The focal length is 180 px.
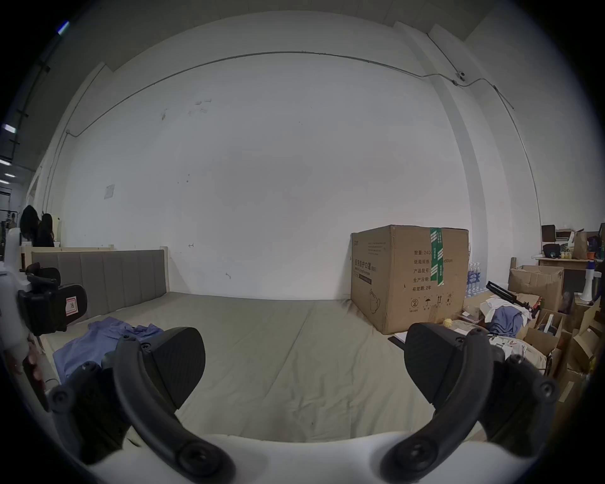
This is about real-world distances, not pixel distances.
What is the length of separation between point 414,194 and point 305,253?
3.626 feet

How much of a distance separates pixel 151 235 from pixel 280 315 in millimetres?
1387

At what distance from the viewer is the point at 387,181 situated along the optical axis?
1363 mm

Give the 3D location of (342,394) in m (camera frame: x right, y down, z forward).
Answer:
(0.109, 0.409, 0.359)

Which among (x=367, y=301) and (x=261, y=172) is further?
(x=261, y=172)

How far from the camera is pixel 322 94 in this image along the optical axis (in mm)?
1361

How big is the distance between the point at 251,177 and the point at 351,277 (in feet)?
3.626

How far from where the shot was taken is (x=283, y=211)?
1.325 metres

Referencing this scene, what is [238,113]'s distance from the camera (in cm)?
132.7

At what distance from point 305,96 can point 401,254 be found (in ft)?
5.388

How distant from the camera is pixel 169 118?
1290 millimetres

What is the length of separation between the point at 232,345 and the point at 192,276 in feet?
3.076

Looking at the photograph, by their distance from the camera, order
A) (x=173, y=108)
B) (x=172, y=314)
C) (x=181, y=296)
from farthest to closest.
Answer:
1. (x=173, y=108)
2. (x=181, y=296)
3. (x=172, y=314)

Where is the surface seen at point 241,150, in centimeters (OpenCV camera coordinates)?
(-51.2, -77.4, 132.3)

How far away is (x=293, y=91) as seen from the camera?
1352mm

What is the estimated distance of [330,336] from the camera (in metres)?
0.716

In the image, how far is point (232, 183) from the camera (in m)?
1.314

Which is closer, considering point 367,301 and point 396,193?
point 367,301

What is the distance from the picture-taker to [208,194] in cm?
130.4

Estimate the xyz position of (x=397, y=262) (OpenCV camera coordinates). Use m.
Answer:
(0.413, 0.085, 0.708)

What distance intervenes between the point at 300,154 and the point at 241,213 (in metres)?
0.665

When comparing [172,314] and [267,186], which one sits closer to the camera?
[172,314]

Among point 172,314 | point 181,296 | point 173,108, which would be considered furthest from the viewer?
point 173,108
